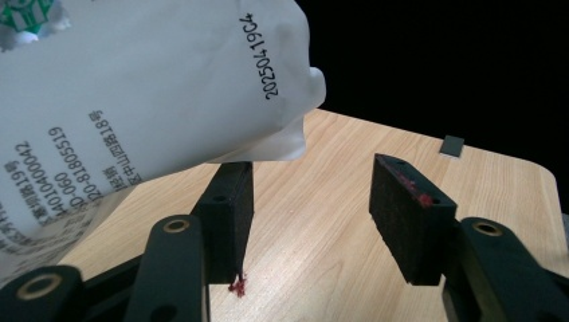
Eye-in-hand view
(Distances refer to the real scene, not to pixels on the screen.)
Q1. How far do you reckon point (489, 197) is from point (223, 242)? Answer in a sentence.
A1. The distance separating point (489, 197) and point (223, 242) is roughly 273 mm.

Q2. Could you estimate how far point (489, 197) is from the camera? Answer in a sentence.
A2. Point (489, 197) sits 262 mm from the camera.

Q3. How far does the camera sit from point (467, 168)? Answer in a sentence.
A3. Along the camera's viewing axis, point (467, 168) is 299 mm out.

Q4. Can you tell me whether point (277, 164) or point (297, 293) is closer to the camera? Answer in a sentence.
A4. Comparing point (277, 164) with point (297, 293), the nearer to the camera is point (297, 293).

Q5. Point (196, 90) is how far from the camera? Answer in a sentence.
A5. The scene depth at point (196, 90) is 63 mm.

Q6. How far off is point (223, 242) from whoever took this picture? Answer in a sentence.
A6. Point (223, 242) is at a depth of 76 mm.

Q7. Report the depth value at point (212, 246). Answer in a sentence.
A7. In camera coordinates, point (212, 246) has a depth of 76 mm.

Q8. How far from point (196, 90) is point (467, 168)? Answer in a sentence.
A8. As the crow flies, point (467, 168) to point (196, 90) is 315 mm.

